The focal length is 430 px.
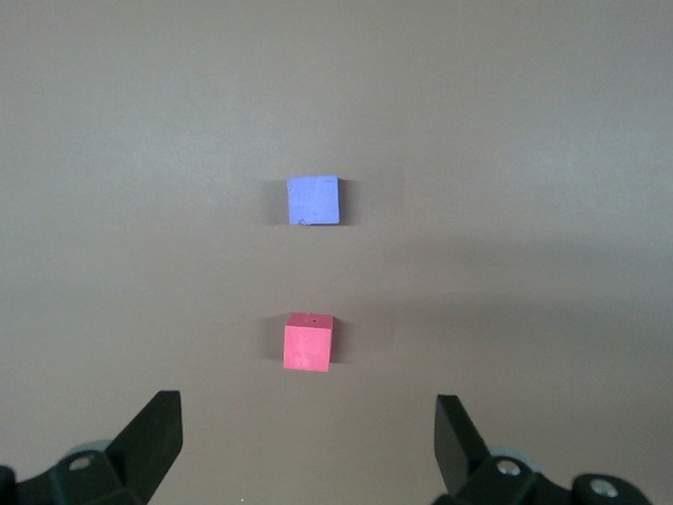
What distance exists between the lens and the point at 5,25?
0.572 m

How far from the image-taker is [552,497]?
101mm

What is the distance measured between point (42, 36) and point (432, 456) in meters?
0.798

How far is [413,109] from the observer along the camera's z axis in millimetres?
570

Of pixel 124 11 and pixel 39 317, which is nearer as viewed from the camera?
pixel 124 11

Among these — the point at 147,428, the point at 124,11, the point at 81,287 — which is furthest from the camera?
the point at 81,287

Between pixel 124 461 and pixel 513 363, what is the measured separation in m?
0.593

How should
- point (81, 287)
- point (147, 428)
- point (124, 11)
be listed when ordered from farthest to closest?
point (81, 287) > point (124, 11) > point (147, 428)

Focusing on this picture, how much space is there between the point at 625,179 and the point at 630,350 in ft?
0.786

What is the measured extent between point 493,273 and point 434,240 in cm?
9.4

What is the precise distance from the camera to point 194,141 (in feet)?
1.917

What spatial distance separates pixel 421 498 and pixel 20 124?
0.786 m

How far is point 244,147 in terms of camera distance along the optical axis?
1.913 ft

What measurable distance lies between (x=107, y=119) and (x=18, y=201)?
0.578ft

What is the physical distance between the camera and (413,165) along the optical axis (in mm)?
579

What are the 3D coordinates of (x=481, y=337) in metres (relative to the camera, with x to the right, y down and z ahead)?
(0.204, 0.120, 0.606)

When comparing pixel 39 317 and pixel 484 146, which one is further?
pixel 39 317

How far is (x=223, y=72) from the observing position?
57.1 cm

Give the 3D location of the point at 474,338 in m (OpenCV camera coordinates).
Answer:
(0.195, 0.122, 0.606)

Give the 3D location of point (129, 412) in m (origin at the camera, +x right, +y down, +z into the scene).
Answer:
(-0.310, 0.239, 0.639)

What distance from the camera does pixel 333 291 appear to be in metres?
0.605

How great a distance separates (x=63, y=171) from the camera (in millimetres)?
595

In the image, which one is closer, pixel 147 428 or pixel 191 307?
pixel 147 428
